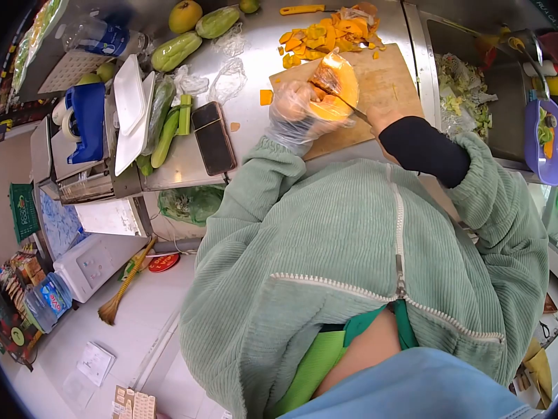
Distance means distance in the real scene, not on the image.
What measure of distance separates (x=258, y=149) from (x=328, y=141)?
0.490 feet

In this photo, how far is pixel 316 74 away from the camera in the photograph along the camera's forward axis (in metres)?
0.295

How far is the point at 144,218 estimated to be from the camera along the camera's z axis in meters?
0.568

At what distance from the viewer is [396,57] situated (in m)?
0.323

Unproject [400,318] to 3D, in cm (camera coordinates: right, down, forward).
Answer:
(10.2, 9.3, 14.4)

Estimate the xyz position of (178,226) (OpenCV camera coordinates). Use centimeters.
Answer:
(-82.9, 14.1, 163.1)

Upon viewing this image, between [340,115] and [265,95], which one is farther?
[265,95]

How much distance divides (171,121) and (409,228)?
0.516 meters

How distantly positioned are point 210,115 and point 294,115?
342 millimetres

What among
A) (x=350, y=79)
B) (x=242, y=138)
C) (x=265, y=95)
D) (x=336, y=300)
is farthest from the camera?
(x=242, y=138)

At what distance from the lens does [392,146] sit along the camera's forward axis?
23.2 centimetres

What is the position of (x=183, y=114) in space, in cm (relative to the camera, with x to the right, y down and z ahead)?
(-22.5, -22.1, 43.0)

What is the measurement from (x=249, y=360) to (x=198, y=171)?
464 millimetres

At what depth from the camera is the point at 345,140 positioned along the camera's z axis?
413mm

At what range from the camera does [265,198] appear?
367 mm

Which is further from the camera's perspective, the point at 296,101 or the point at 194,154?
the point at 194,154

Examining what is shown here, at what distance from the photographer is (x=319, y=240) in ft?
0.691

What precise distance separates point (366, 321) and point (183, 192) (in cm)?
133.9

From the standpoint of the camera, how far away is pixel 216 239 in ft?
1.059

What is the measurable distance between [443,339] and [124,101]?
0.681 metres

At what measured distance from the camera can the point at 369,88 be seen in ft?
1.190

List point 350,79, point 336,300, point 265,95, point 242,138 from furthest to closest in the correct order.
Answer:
1. point 242,138
2. point 265,95
3. point 350,79
4. point 336,300

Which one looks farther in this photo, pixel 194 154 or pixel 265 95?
pixel 194 154
